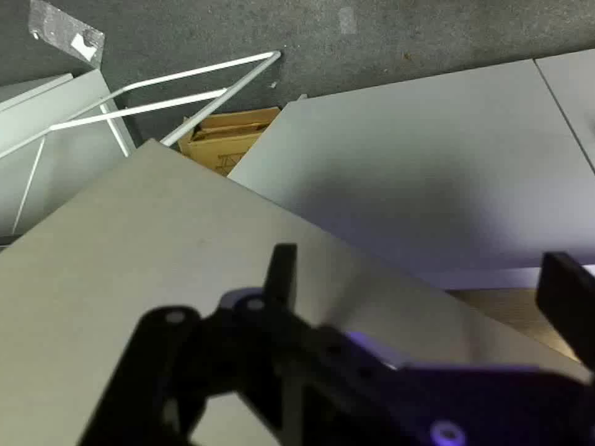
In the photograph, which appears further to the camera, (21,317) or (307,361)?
(21,317)

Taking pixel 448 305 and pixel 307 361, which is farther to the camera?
pixel 448 305

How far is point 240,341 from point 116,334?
12.2cm

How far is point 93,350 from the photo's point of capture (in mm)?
203

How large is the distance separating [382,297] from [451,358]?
5.2 cm

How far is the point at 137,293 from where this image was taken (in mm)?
227

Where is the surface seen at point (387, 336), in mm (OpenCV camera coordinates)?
(51, 64, 253)

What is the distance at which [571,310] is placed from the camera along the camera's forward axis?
0.417 feet

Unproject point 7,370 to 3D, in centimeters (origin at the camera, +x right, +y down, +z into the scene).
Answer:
(-11.7, 6.0, 19.2)

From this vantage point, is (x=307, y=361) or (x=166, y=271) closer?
(x=307, y=361)

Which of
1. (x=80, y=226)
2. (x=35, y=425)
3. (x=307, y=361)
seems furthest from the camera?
(x=80, y=226)

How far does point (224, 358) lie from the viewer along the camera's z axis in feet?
0.362

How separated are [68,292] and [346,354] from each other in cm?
17.5

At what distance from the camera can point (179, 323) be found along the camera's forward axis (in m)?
0.108

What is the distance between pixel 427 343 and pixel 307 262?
3.28 inches

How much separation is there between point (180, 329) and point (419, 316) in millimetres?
193

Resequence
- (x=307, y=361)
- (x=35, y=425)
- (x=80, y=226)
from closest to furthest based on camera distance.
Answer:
1. (x=307, y=361)
2. (x=35, y=425)
3. (x=80, y=226)

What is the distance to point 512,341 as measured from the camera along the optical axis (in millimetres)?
268

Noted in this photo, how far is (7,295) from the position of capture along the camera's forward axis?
8.42 inches

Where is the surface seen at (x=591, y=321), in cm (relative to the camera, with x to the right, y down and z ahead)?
(7.9, 2.7, 11.8)

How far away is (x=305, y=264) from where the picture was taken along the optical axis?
10.76 inches

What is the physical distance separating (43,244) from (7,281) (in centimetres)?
2.4

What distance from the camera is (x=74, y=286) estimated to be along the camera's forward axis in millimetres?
222
